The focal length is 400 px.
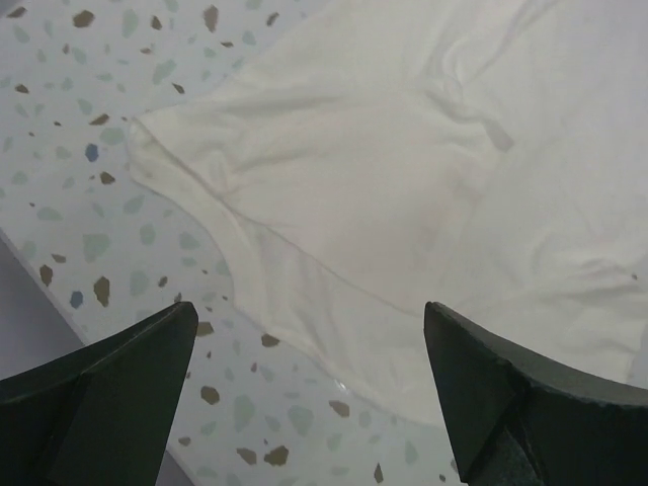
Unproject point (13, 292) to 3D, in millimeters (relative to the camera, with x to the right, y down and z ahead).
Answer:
(-287, 42, 353)

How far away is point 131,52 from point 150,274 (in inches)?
7.78

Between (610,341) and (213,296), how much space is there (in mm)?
353

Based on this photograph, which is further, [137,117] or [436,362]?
[137,117]

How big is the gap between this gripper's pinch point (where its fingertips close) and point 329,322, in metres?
0.204

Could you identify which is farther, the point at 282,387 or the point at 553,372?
the point at 282,387

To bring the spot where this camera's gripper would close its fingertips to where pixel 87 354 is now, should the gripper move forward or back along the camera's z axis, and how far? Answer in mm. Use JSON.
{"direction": "back", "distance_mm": 56}

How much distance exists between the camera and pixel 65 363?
0.088m

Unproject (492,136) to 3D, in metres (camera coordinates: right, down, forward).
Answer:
(0.141, -0.096, 0.341)

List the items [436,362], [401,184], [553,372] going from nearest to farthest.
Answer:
[553,372], [436,362], [401,184]

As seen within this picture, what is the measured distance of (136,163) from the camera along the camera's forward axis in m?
0.347

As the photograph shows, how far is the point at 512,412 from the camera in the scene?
7.9cm

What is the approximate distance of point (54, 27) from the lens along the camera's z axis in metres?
0.345

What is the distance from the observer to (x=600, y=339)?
0.344 m

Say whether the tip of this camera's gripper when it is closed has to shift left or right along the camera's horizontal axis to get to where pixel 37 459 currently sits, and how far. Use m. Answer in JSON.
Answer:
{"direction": "left", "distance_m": 0.042}

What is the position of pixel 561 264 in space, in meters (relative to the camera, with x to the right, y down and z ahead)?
(0.202, 0.016, 0.343)

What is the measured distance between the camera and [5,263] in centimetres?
35.2

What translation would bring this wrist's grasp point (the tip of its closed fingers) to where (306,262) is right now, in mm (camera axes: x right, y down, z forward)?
(-13, -10, 198)

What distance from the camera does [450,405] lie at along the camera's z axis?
0.119 metres

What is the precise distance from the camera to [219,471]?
35.3 cm

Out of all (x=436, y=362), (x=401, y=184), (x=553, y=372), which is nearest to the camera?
(x=553, y=372)

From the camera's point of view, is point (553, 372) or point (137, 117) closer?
point (553, 372)

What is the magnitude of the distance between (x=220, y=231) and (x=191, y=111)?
0.108m

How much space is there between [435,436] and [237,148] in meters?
0.310

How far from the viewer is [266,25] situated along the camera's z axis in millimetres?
342

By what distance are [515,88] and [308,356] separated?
0.296 meters

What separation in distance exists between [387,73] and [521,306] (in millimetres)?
235
